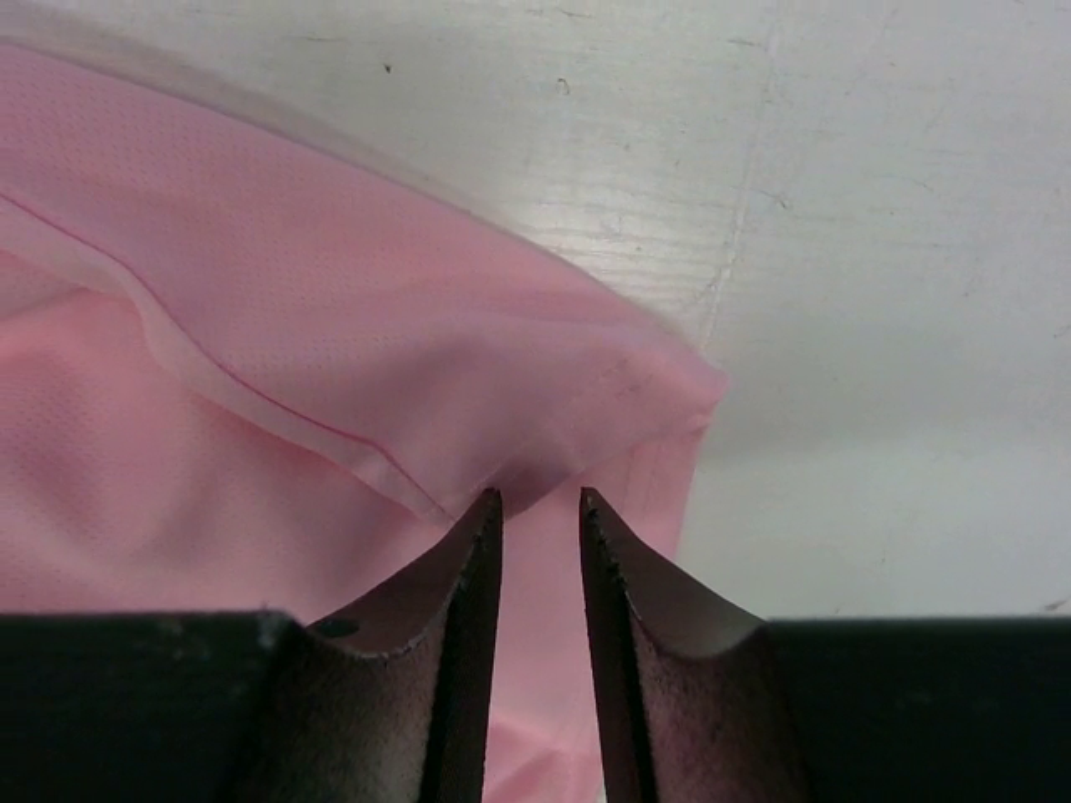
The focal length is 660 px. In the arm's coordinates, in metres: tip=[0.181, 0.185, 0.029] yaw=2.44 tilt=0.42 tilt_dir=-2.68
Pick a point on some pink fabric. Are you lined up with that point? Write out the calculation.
Pink fabric: pixel (276, 360)
Where the gripper would land: (534, 462)
Gap right in the image ≈ -0.053 m
Gap up in the image ≈ 0.033 m
Image right, in the arm's axes = (cos(yaw), sin(yaw)) = (cos(2.44), sin(2.44)) = (-0.764, 0.645)
Image up, in the arm's axes = (-sin(yaw), cos(yaw)) = (-0.645, -0.764)
Move = gap right × image right + gap up × image up = -0.053 × (-0.764, 0.645) + 0.033 × (-0.645, -0.764) = (0.019, -0.059) m
New position = tip + move = (0.181, 0.185) + (0.019, -0.059) = (0.200, 0.126) m
Length of the move = √(0.019² + (-0.059)²) = 0.062 m
Lined up (within 0.02 m)? 0.062 ≥ 0.02, so no
